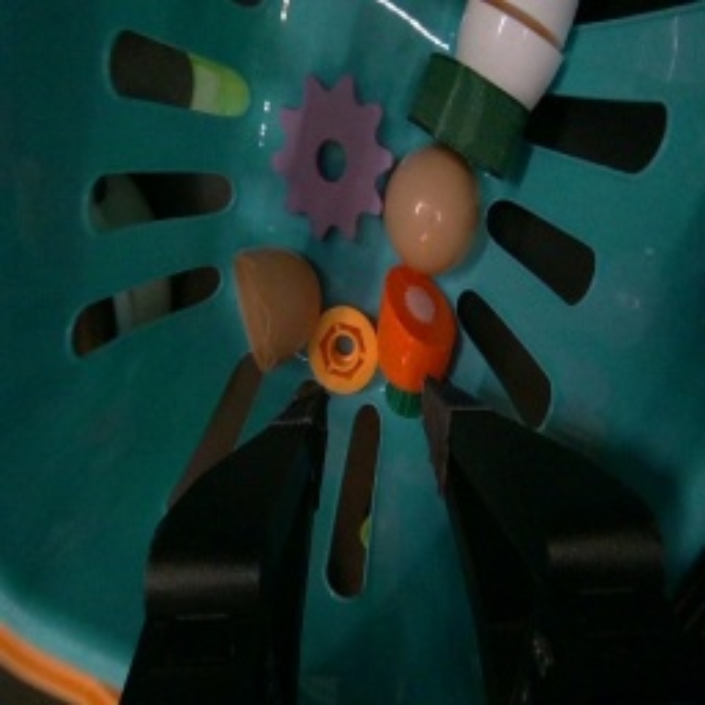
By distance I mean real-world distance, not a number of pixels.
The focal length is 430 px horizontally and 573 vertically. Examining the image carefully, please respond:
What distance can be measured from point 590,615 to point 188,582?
65 mm

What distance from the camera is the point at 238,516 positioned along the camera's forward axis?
0.078 m

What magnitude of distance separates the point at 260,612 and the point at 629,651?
58 mm

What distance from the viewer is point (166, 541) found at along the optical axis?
0.073 m

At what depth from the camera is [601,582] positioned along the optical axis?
7.1 cm

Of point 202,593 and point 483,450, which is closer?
point 202,593

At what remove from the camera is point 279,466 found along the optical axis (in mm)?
93

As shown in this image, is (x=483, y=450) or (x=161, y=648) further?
(x=483, y=450)

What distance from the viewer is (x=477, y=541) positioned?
11.2 cm

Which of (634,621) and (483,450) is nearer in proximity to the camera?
(634,621)

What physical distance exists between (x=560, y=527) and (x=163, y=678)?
0.066 meters

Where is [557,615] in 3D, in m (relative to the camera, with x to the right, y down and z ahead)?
(0.033, 0.032, 0.070)

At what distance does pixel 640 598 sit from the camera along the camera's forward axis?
0.071m

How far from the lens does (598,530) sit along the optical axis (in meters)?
0.072

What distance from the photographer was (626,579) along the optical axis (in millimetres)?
71

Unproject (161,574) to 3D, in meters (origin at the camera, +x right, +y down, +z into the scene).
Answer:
(-0.032, 0.028, 0.071)

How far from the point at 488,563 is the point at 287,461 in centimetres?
5.5
